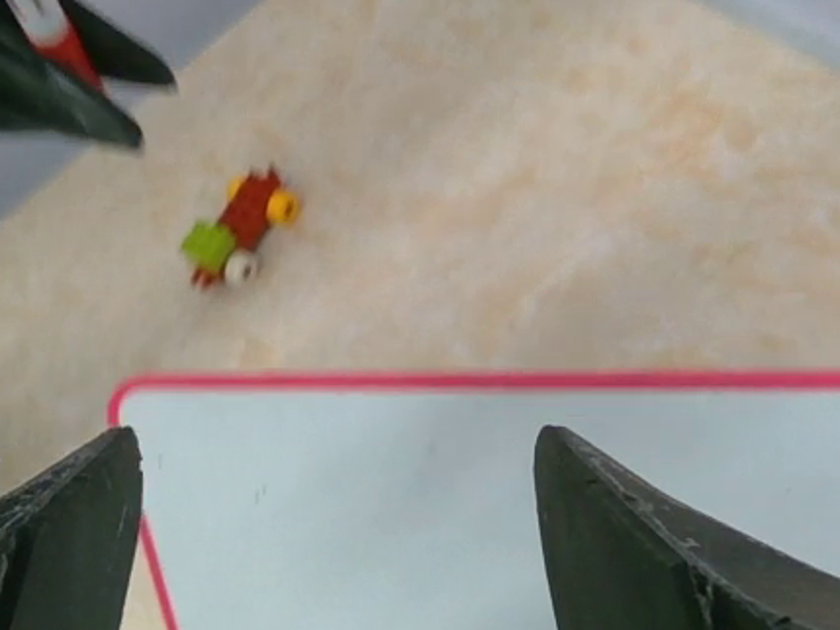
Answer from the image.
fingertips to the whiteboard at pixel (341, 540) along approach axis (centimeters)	10.3
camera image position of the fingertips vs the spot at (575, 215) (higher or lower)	lower
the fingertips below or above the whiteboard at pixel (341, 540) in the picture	above
